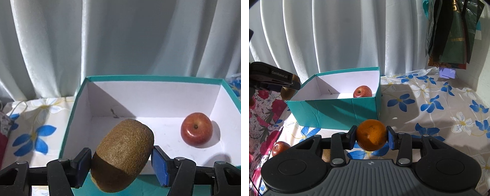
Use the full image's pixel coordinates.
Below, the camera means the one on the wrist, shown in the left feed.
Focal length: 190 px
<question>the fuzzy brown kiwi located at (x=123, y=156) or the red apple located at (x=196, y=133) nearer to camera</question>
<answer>It's the fuzzy brown kiwi.</answer>
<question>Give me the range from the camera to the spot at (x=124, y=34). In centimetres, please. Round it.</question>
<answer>Its depth is about 42 centimetres.</answer>
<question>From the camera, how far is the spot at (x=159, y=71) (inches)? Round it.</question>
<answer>The depth is 21 inches.</answer>
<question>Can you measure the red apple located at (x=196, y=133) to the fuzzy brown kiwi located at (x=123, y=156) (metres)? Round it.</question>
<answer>Around 0.24 metres.</answer>
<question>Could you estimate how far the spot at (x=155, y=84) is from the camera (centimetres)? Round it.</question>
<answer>The camera is 37 centimetres from the spot at (x=155, y=84).</answer>
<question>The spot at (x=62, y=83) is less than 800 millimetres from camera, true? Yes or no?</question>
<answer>Yes.</answer>
